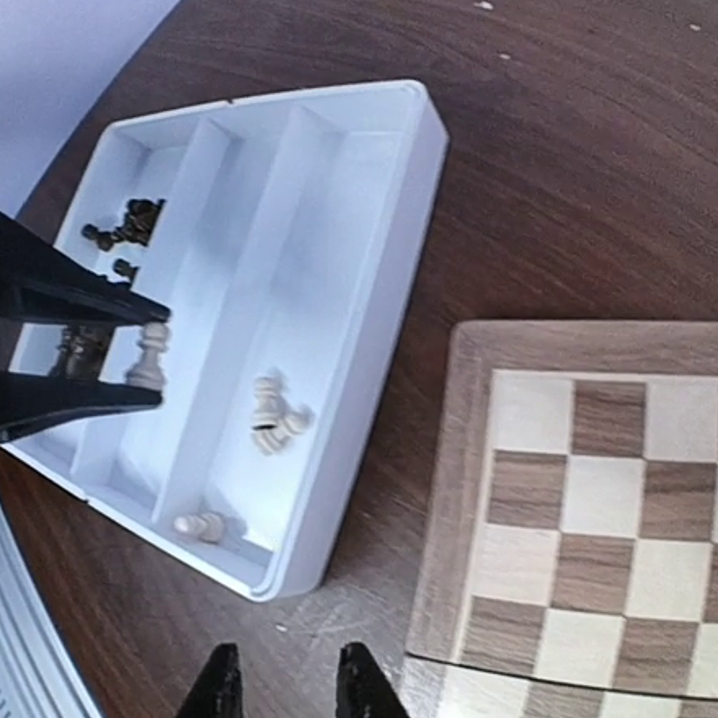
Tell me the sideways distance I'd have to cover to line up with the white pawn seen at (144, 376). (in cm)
left: 5.1 centimetres
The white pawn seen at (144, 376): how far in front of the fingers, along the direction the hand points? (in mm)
118 millimetres
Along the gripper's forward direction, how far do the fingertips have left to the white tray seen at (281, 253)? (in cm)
26.2 centimetres
